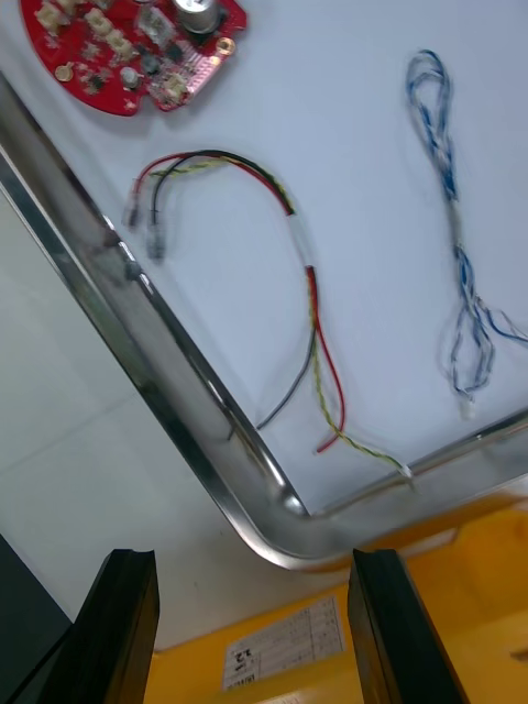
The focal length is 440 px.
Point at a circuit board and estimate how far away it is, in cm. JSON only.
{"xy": [114, 57], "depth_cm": 17.8}
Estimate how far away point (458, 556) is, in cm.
21.4
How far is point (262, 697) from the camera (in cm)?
19.4
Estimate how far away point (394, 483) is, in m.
0.218
